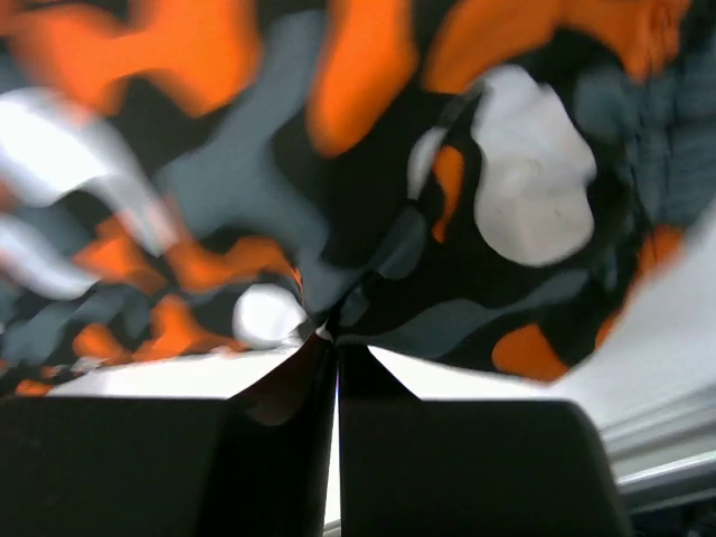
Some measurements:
The 3D distance between the fabric near x=369, y=168 and the spot at x=640, y=201 comes to 0.097 meters.
The range from the camera to the spot at x=157, y=48 is 0.157 meters.
Relative to the camera, the fabric near x=369, y=168 sits at a depth of 0.161 meters.
From the viewpoint of this photo, the spot at x=282, y=187 is 0.167 meters away.
Weighing the spot at x=231, y=432 against the spot at x=422, y=241 for camera distance, the nearer is the spot at x=231, y=432.
